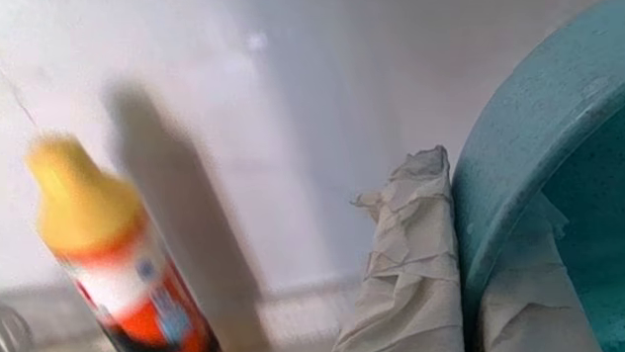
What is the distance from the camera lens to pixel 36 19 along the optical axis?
44.4 centimetres

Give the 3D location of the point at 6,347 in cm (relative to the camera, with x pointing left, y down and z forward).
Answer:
(25.1, 14.3, 55.6)

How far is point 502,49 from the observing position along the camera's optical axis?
43.1cm

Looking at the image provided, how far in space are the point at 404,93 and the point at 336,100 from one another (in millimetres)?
49

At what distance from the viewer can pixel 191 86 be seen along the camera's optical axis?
0.461 metres

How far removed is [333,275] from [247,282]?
0.234 feet

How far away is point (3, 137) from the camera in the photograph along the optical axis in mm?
491

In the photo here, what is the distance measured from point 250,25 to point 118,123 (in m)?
0.123

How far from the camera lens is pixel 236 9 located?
0.432 m

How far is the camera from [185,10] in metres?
0.434

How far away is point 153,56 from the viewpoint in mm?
452

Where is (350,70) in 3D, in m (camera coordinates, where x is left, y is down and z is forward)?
(-0.028, -0.072, 0.448)

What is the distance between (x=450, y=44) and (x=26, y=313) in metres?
0.411

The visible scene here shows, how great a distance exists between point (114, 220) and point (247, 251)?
0.481 feet

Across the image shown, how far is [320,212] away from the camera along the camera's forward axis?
50.5cm

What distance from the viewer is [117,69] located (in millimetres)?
459

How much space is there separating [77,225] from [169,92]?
0.120 metres

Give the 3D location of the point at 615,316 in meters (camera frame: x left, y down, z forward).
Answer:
(-0.088, 0.041, 0.175)
